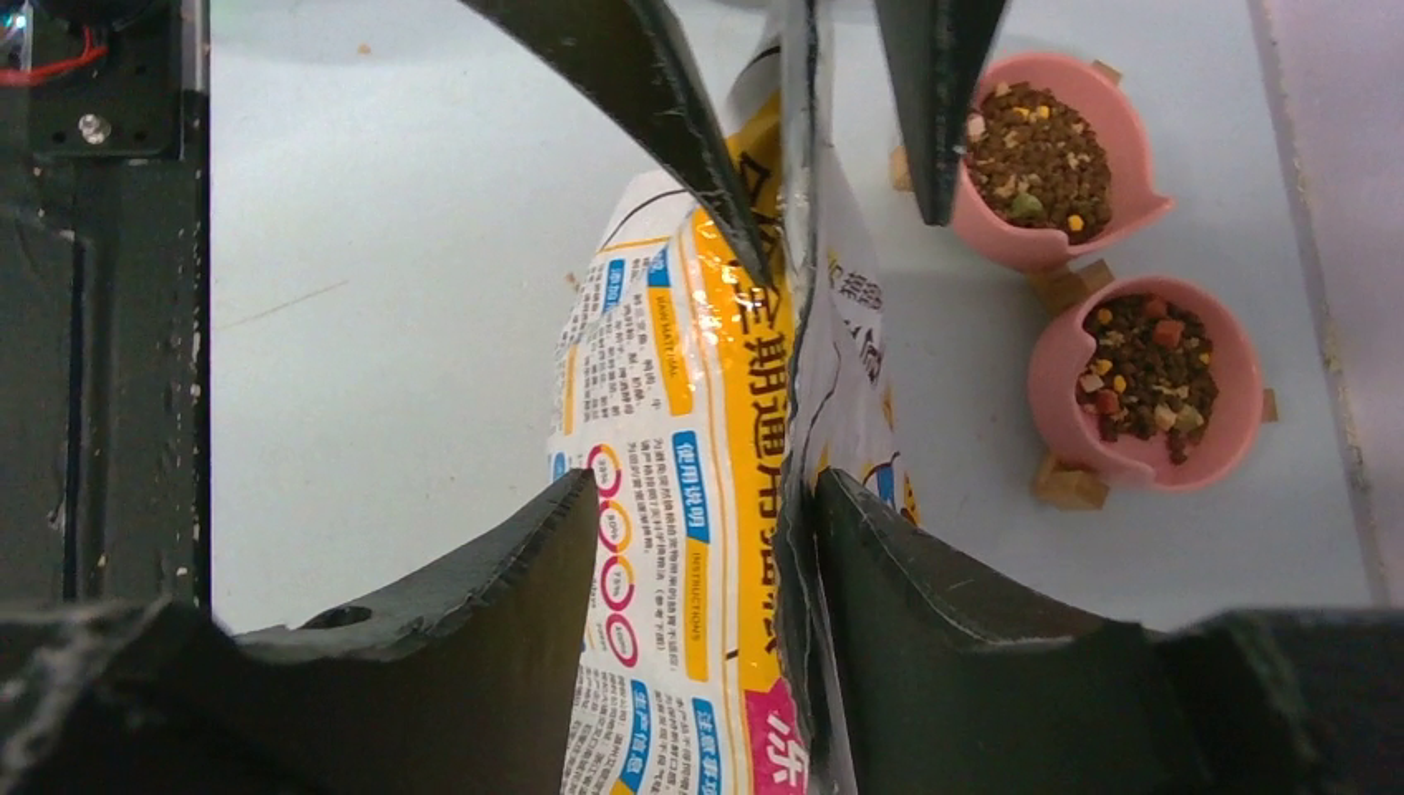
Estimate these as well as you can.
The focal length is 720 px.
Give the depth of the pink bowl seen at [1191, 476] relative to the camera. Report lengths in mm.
413
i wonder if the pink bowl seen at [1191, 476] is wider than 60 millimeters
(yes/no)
yes
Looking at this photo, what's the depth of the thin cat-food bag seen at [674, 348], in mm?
218
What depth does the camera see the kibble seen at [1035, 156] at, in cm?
43.4
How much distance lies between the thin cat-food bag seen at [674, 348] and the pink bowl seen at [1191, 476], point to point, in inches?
14.1
